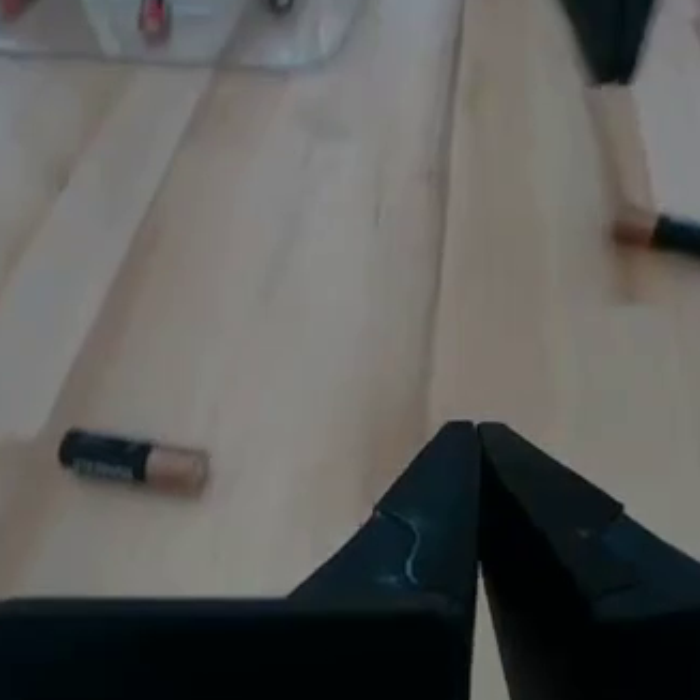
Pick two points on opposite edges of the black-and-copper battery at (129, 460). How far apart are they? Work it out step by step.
Physical size ≈ 4.9 cm
Edges: (61, 449), (206, 474)
Size in pixels = √((206 - 61)² + (474 - 449)²) = 147 px
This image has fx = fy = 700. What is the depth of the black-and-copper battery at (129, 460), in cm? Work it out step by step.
Depth = focal length × physical size / size in pixels = 700 × 4.9 / 147 = 23.3 cm
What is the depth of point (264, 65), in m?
0.394
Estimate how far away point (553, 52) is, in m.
0.393
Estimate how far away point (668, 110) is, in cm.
35.5
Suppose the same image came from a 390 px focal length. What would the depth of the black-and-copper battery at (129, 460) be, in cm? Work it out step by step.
Depth = focal length × physical size / size in pixels = 390 × 4.9 / 147 = 13.0 cm
